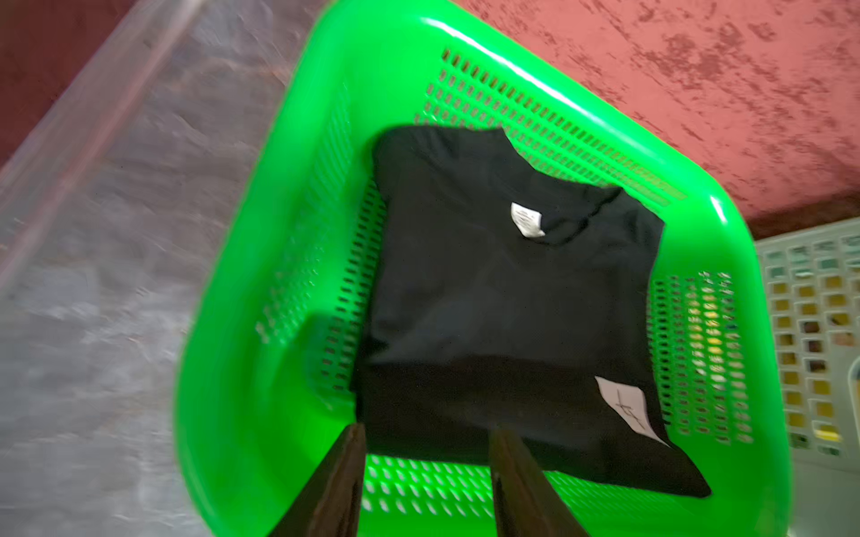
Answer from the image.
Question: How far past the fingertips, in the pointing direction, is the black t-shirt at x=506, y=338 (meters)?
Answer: 0.126 meters

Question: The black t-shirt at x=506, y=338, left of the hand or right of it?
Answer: right

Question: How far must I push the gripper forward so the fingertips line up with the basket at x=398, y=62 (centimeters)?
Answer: 16.6 centimeters

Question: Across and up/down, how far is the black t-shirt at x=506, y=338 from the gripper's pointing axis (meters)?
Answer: 0.063 meters right, 0.068 meters down

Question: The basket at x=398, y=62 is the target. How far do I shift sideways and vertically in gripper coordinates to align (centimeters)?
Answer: 1.8 centimeters left, 11.0 centimeters up

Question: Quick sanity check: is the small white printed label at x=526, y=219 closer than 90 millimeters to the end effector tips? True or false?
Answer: false

